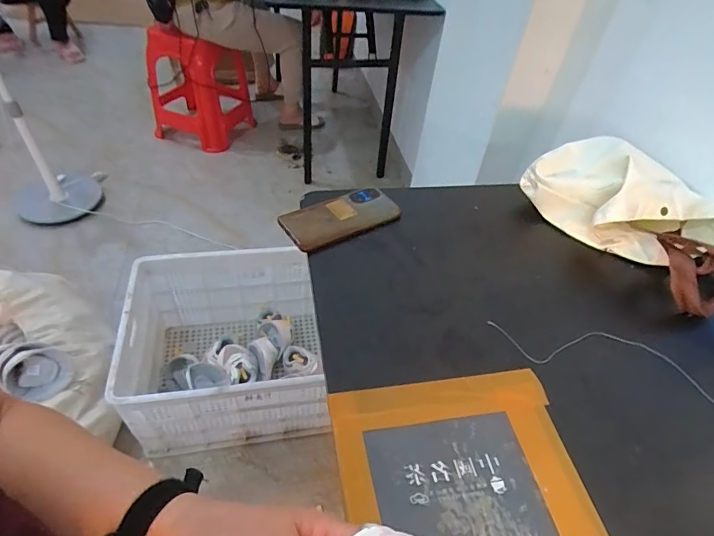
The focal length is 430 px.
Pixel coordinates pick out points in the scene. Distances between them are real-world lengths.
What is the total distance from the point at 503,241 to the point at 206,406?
0.731 m

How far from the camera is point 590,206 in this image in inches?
24.38

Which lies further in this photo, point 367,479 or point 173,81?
point 173,81

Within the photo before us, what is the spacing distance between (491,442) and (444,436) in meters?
0.044

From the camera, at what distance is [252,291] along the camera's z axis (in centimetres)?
127.6

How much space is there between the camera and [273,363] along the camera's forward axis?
1222 mm

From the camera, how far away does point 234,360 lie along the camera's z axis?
3.929 feet

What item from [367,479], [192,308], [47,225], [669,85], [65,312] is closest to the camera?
[367,479]

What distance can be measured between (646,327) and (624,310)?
0.034 metres

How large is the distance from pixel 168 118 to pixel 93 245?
0.769 metres

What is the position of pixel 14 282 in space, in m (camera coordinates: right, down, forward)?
(-0.845, 0.035, 1.069)

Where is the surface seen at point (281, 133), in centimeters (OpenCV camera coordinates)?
(-38.1, -67.9, 218.2)

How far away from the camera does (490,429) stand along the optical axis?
41.0 centimetres

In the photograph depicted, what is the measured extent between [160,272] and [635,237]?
1068 mm

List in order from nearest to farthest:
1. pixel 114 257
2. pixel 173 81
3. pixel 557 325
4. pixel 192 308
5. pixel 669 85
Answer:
pixel 557 325 < pixel 669 85 < pixel 192 308 < pixel 114 257 < pixel 173 81

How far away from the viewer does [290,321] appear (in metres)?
1.277

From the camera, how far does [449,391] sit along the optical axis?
1.441 ft

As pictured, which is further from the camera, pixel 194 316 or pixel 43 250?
pixel 43 250

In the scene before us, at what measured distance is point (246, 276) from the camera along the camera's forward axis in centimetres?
122.1

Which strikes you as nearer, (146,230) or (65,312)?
(65,312)

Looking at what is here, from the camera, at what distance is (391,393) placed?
16.97 inches

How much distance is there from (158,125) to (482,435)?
7.169ft

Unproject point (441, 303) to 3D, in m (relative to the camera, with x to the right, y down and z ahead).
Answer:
(0.102, 0.043, 0.519)
